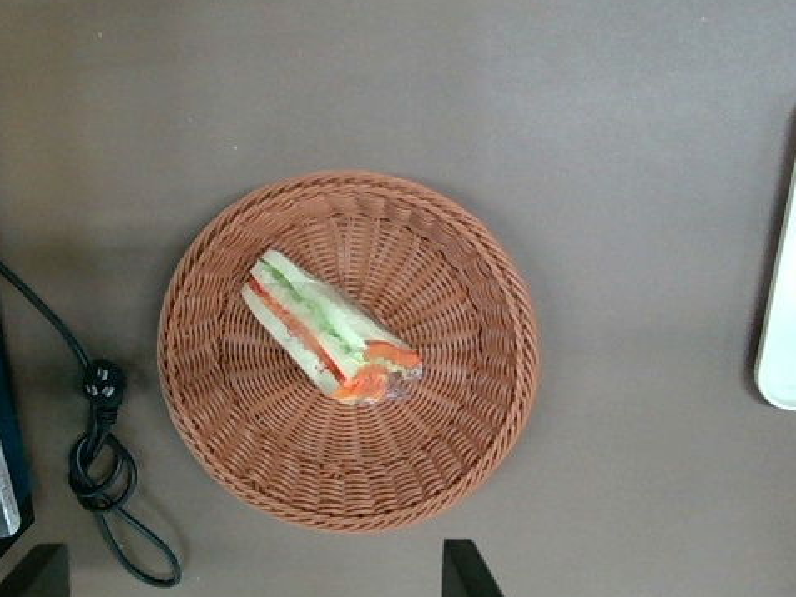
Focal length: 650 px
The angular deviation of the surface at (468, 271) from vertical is 31°.
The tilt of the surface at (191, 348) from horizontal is 59°.
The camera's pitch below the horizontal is 77°.
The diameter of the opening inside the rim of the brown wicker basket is 270 millimetres.
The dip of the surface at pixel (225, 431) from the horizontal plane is 57°.
